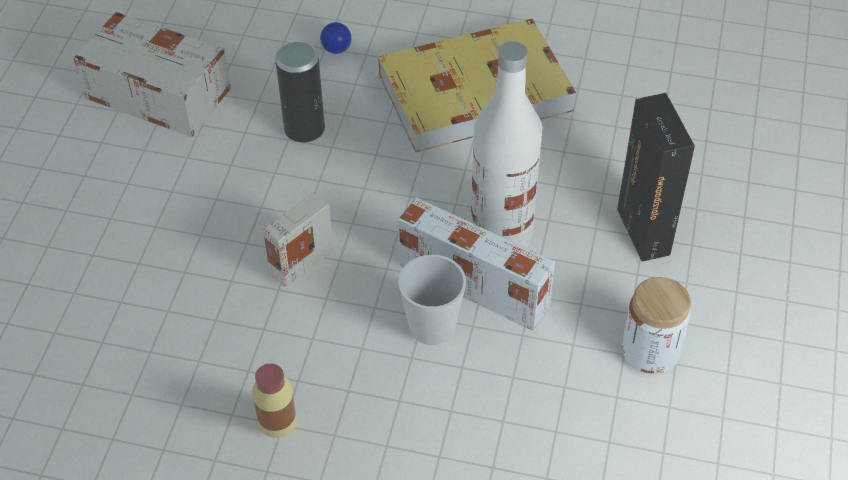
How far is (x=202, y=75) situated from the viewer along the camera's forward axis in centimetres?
170.4

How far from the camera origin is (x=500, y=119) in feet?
4.76

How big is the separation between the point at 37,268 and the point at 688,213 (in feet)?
2.60

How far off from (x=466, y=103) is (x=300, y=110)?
0.21 m

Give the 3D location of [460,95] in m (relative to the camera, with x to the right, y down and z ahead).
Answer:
(0.047, -0.187, 1.733)

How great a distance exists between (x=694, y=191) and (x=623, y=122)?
0.14 metres

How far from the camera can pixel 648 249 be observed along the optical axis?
158.8 cm

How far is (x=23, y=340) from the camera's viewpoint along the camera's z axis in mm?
1539

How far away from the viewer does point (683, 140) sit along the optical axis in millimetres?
1463

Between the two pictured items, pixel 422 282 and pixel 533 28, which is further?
pixel 533 28

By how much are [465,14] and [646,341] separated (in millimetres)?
630

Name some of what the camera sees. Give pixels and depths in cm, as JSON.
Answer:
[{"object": "ball", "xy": [335, 38], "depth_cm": 180.0}, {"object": "box", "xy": [654, 176], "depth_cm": 149.6}]

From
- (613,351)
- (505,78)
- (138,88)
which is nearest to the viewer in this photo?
(505,78)

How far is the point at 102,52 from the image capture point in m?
1.73

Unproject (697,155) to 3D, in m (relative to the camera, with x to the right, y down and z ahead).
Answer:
(0.349, -0.108, 1.712)

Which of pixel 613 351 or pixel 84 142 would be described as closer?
pixel 613 351

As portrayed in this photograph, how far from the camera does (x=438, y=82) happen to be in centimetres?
174.8

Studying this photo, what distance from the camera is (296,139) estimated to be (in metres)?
1.72
